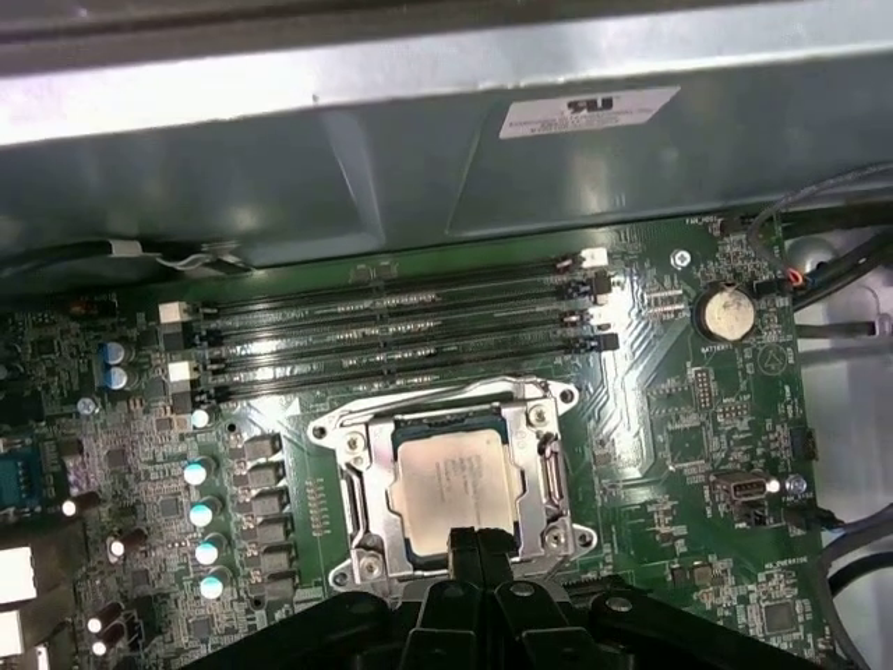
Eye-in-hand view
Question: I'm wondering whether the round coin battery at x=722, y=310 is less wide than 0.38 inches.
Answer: no

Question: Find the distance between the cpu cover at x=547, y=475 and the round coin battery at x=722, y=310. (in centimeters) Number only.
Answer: 9.2

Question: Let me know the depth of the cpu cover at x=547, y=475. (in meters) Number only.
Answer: 0.206

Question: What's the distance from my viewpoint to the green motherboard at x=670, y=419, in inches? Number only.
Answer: 8.5

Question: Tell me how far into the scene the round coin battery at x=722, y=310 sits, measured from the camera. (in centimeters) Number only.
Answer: 21.0

